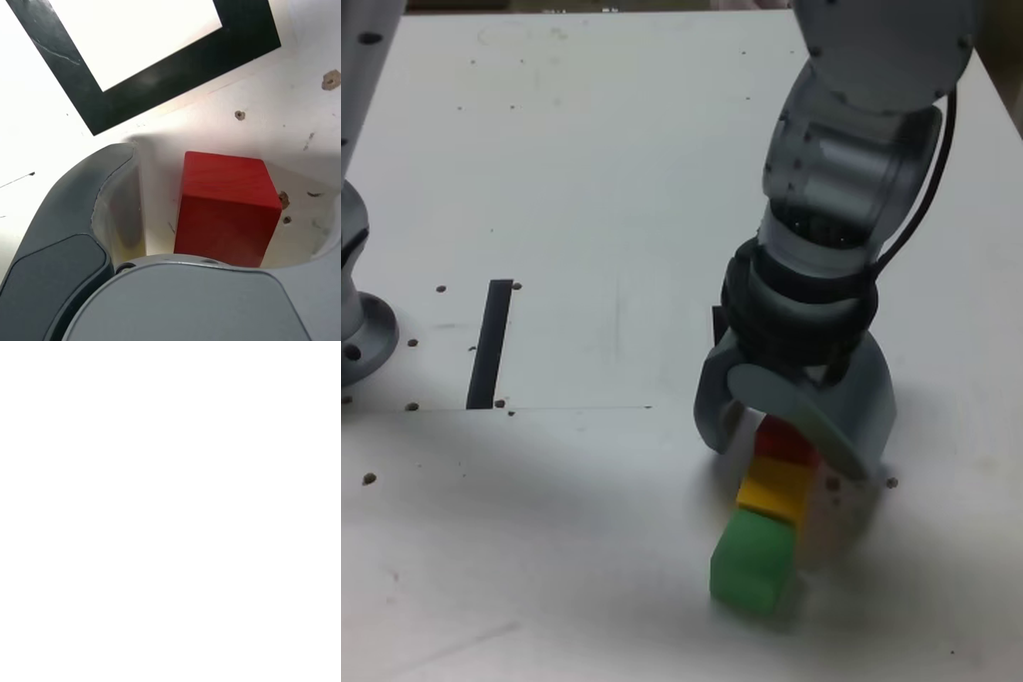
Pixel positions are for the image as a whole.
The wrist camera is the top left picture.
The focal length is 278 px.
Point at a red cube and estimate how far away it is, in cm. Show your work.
Position in the image: (225, 209)
Edge pixels: (180, 204), (279, 216)
Apparent size = √((279 - 180)² + (216 - 204)²) = 100 px
Real size ≈ 3.8 cm
Depth = focal length × real size / apparent size = 278 × 3.8 / 100 = 10.6 cm
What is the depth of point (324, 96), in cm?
12.0
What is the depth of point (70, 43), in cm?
12.9
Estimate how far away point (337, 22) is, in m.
0.11
